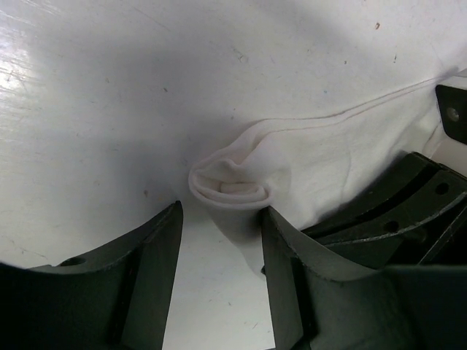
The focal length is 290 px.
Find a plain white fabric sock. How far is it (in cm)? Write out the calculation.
Location: (302, 167)
Opposite edges: (217, 226), (394, 92)
Apparent size = √((394 − 217)² + (226 − 92)²) = 222 px
Actual size ≈ 13.4 cm
Depth = focal length × actual size ÷ apparent size = 290 × 13.4 ÷ 222 = 17.5 cm
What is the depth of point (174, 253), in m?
0.132
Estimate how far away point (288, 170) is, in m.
0.162
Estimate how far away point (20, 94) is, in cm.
9.9
